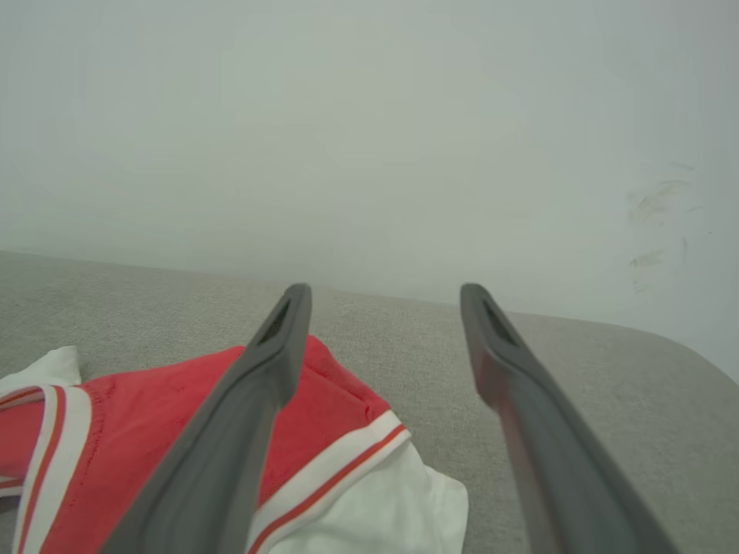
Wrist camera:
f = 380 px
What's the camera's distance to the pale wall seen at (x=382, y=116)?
Depth: 0.523 m.

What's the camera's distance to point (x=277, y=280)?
Depth: 0.649 m.

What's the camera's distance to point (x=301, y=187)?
Depth: 0.577 m.

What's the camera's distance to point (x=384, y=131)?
Depth: 0.530 m.

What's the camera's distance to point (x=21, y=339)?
Depth: 0.307 m.

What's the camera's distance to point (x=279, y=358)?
Depth: 0.083 m.

